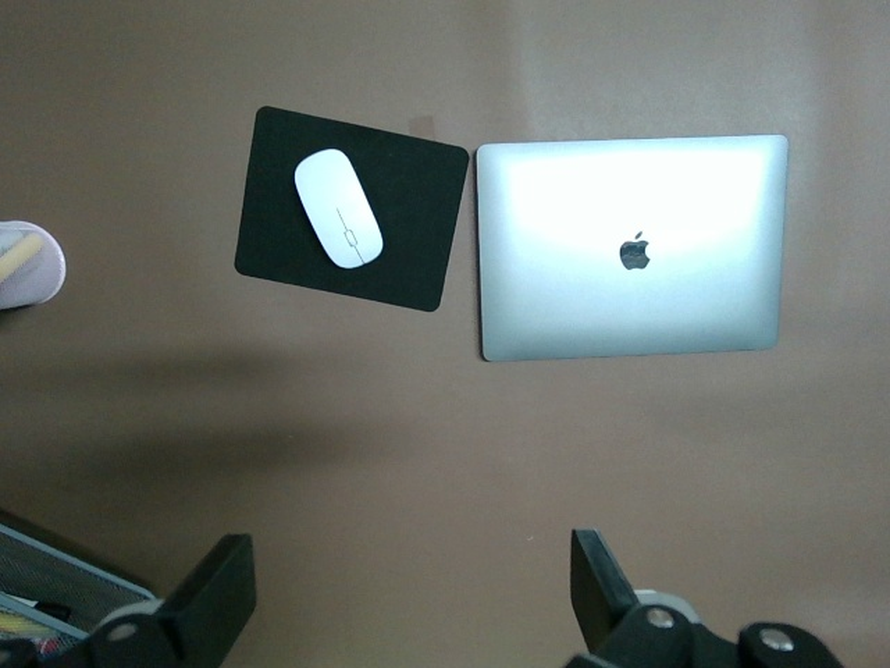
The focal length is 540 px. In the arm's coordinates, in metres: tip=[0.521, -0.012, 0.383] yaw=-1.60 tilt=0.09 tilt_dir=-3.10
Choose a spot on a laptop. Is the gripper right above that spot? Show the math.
Laptop: pixel (626, 247)
Where the gripper would land: (436, 333)
Gap right in the picture ≈ 0.189 m
Gap up in the picture ≈ 0.084 m
Picture right, in the arm's axes = (cos(yaw), sin(yaw)) = (cos(-1.60), sin(-1.60)) = (-0.029, -1.000)
Picture up, in the arm's axes = (-sin(yaw), cos(yaw)) = (1.000, -0.029)
Move = gap right × picture right + gap up × picture up = 0.189 × (-0.029, -1.000) + 0.084 × (1.000, -0.029) = (0.079, -0.191) m
Target = tip + move = (0.521, -0.012) + (0.079, -0.191) = (0.600, -0.203) m
Distance to move = √(0.079² + (-0.191)²) = 0.207 m
Lined up (within 0.02 m)? 0.207 ≥ 0.02, so no
